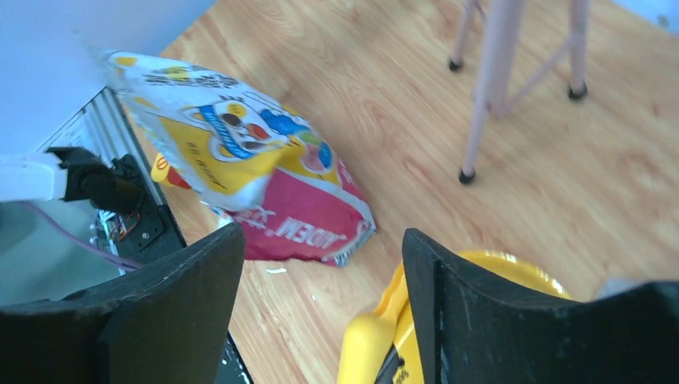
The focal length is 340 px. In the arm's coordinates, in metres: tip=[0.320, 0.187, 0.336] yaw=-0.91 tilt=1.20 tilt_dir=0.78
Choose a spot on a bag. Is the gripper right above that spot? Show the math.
Bag: pixel (241, 147)
Where the gripper would land: (409, 276)
Offset right in the image ≈ -0.129 m
Offset up in the image ≈ 0.112 m
Image right, in the arm's axes = (cos(yaw), sin(yaw)) = (cos(-0.91), sin(-0.91)) = (0.614, -0.790)
Image up, in the arm's axes = (-sin(yaw), cos(yaw)) = (0.790, 0.614)
Move = offset right * image right + offset up * image up = -0.129 * (0.614, -0.790) + 0.112 * (0.790, 0.614) = (0.009, 0.171) m
New position = tip + move = (0.320, 0.187) + (0.009, 0.171) = (0.329, 0.358) m
Length of the move = sqrt(0.009^2 + 0.171^2) = 0.171 m
Lined up (within 0.02 m)? 0.171 >= 0.02, so no
